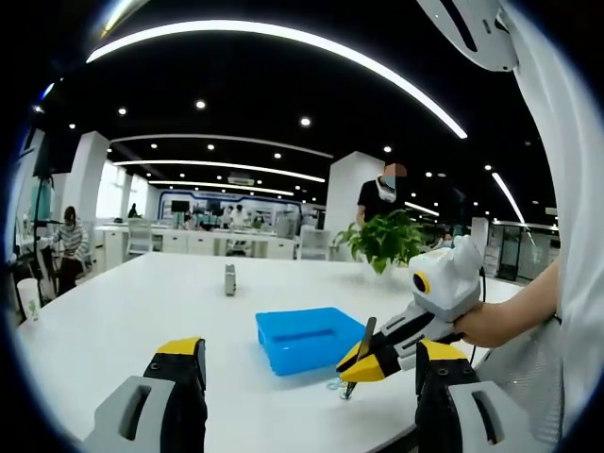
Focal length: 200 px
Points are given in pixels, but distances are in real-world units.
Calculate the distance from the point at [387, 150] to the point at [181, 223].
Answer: roughly 5.44 meters
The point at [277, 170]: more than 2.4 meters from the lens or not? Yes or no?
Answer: Yes
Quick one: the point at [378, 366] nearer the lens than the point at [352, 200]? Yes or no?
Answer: Yes
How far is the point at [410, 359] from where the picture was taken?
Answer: 0.15 meters.
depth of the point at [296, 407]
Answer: Maybe 0.18 meters.
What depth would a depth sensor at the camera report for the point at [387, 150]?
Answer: The point at [387, 150] sits about 3.27 meters away.
